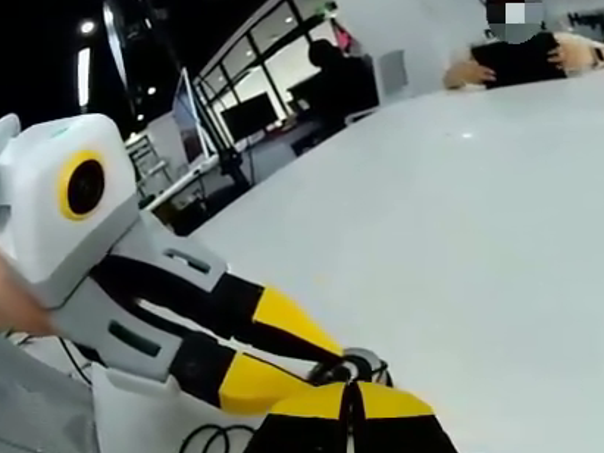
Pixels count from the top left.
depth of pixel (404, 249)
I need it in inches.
9 in.
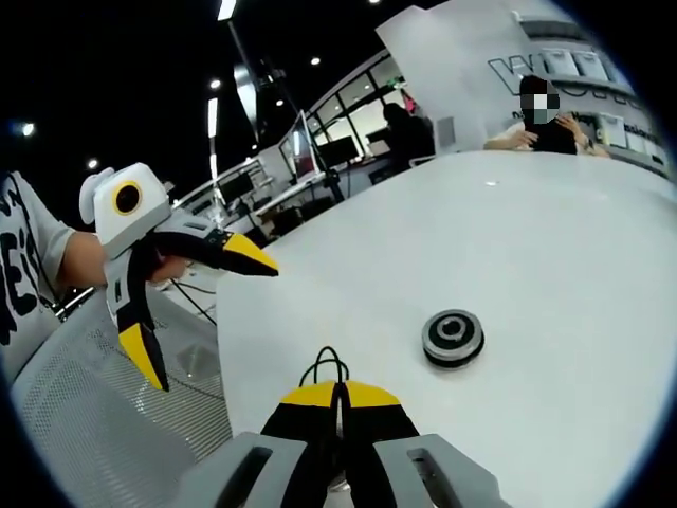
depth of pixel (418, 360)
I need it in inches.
6 in.
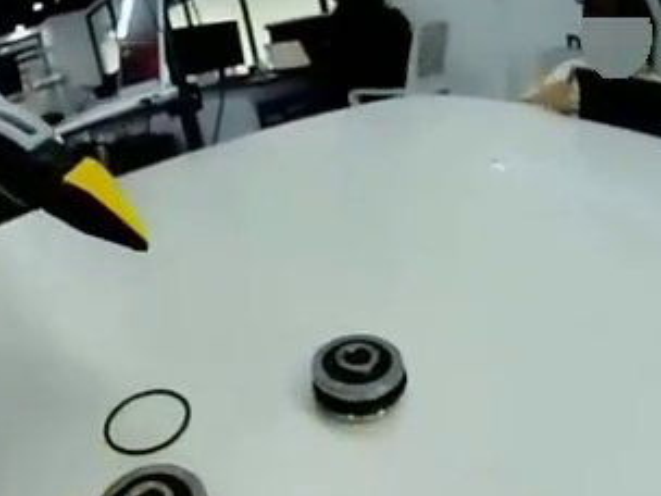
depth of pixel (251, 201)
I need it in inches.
18 in.
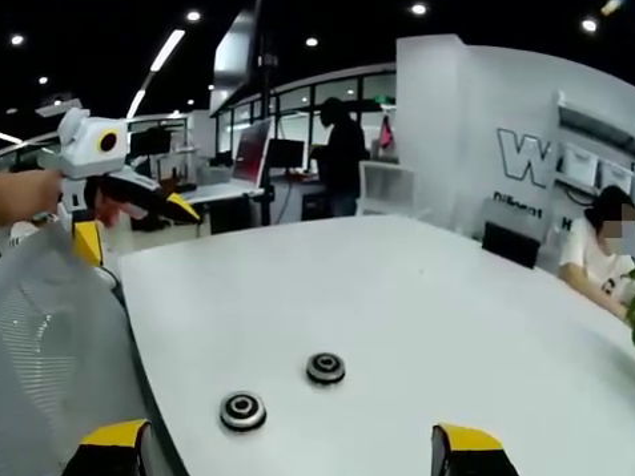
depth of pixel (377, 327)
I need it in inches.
15 in.
